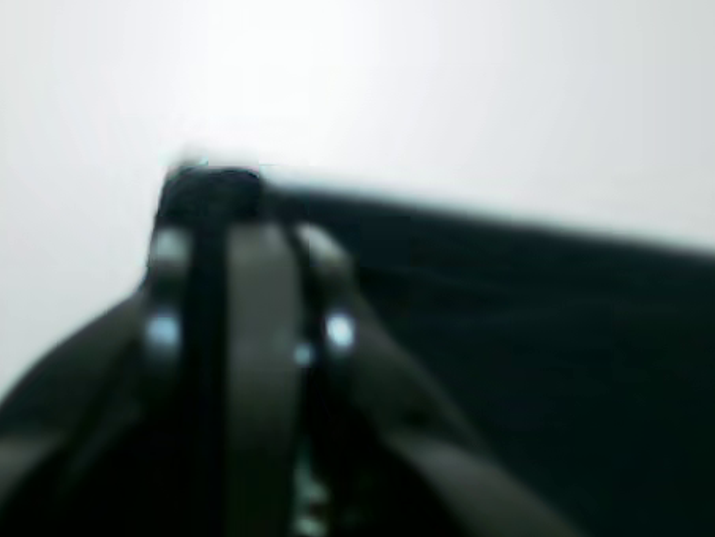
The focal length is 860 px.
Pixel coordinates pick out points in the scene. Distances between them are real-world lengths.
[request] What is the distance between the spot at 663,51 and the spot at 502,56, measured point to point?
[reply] Around 3.5 centimeters.
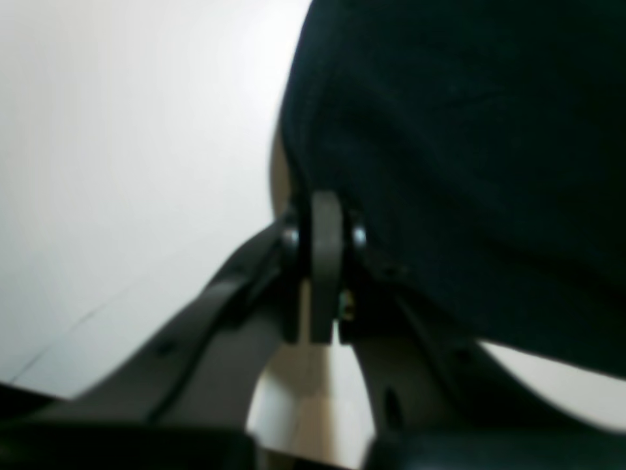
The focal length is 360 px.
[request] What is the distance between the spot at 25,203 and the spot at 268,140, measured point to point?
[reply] Around 9.7 centimeters.
